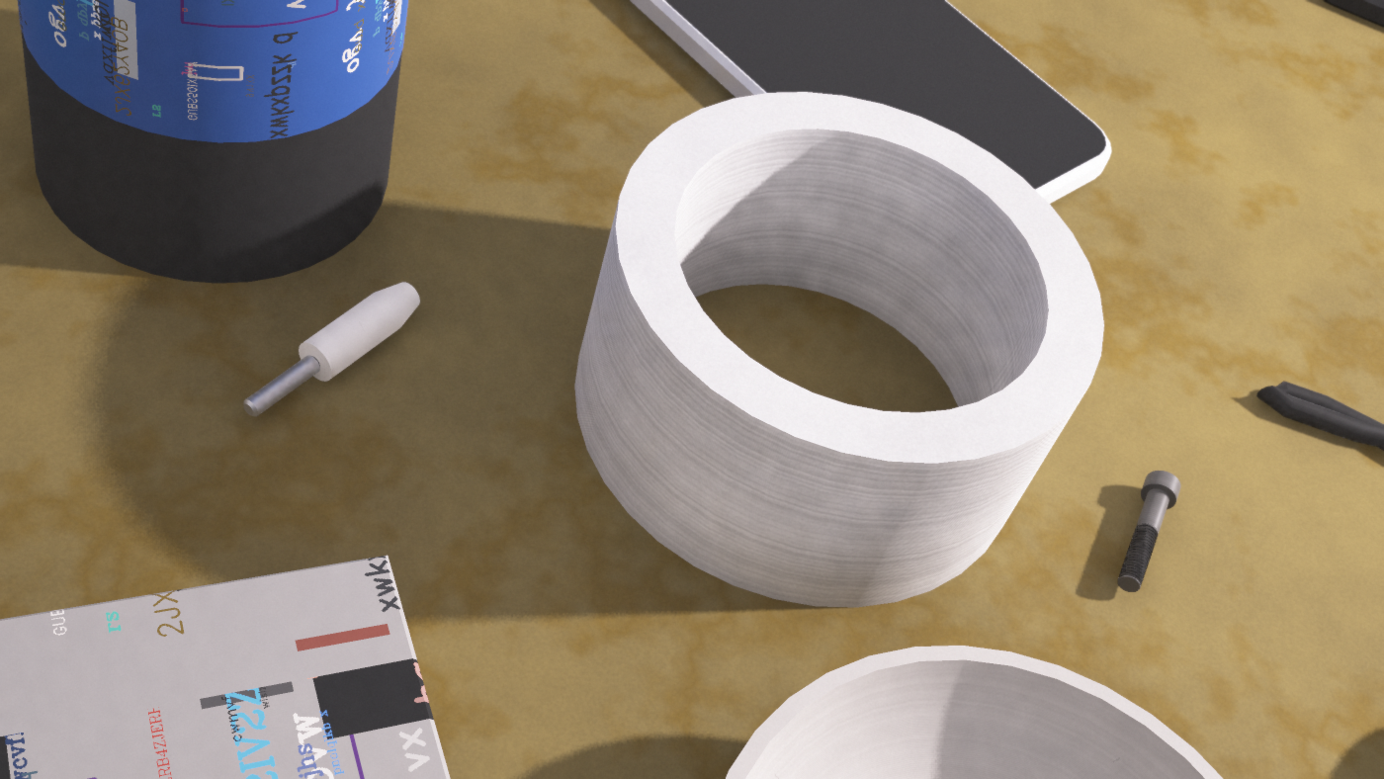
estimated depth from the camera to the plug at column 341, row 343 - 13.4 inches
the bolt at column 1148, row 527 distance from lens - 14.2 inches
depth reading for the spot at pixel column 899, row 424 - 12.0 inches
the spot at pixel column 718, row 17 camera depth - 17.2 inches
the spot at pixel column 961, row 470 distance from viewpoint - 12.1 inches
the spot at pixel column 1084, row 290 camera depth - 13.4 inches
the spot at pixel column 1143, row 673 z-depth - 13.5 inches
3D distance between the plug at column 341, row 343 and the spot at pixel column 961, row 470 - 5.0 inches
